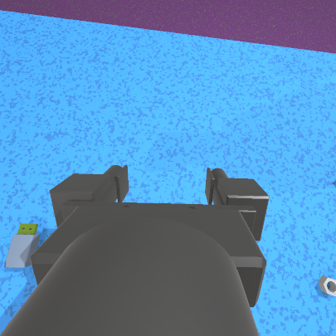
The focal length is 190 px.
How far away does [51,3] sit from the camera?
1526mm

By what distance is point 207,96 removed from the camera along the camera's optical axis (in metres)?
0.224

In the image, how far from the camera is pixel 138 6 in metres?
1.501

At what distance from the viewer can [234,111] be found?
0.713 ft

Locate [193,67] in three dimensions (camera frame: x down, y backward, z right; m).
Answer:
(-0.133, -0.238, 0.036)

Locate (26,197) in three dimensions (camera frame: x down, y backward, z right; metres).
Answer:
(0.028, -0.197, -0.136)

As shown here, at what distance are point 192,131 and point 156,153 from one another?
4.9cm

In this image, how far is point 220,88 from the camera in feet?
0.746

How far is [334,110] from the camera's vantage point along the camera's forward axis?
214 millimetres

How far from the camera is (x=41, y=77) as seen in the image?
23.9 cm

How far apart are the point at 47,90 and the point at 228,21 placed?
5.763 feet

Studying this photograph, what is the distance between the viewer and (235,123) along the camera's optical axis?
0.212m

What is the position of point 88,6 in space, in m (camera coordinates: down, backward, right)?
(-1.286, -1.509, -0.617)

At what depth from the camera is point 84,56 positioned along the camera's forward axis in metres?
0.247
